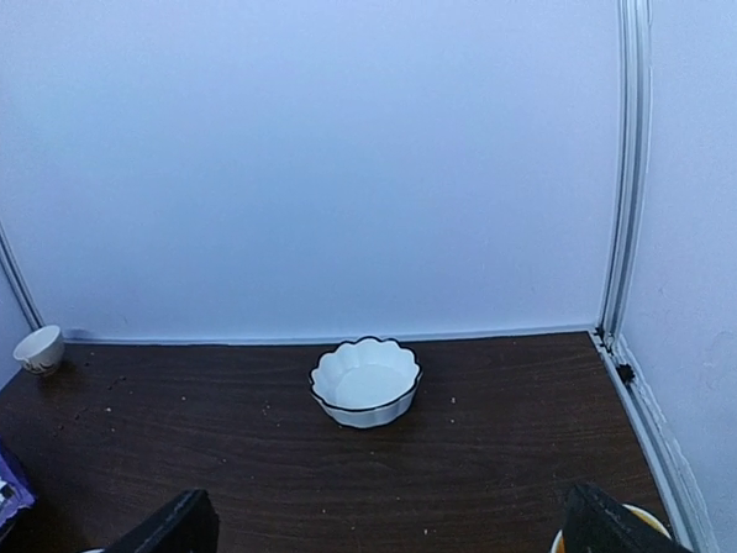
<question>My fingers vs the bowl near column 364, row 383: how far apart, left to right, in centimeters?</question>
<answer>Left 2.6 cm.</answer>
<question>What forward advance puts the fingertips level with the bowl near column 364, row 383, in centimeters?</question>
<answer>38.0 cm.</answer>
